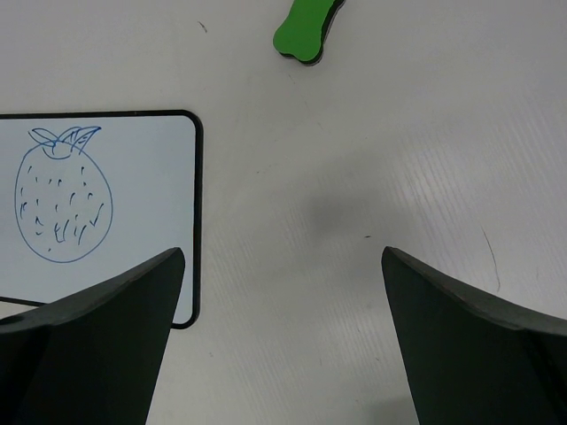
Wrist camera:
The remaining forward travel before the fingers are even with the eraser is 21.4 cm.
